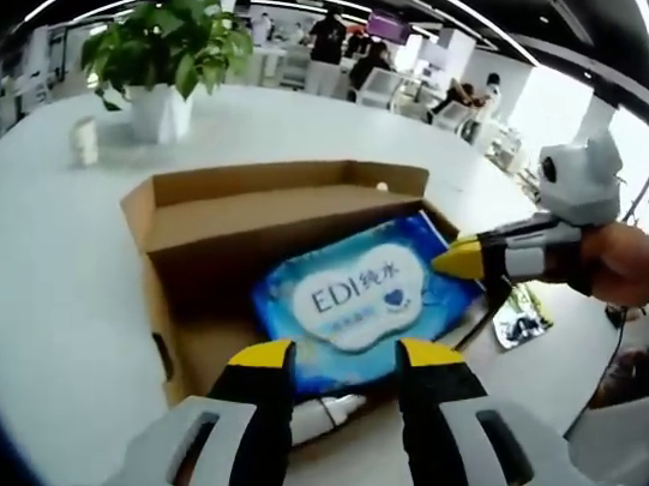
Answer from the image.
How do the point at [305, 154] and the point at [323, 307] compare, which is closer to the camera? the point at [323, 307]
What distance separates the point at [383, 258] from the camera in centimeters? 20.5 cm
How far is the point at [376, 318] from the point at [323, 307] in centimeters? 3.9 cm
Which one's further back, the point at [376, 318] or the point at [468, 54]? the point at [468, 54]
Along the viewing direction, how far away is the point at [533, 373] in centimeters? 22.3 cm
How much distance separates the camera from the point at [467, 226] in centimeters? 44.4 cm
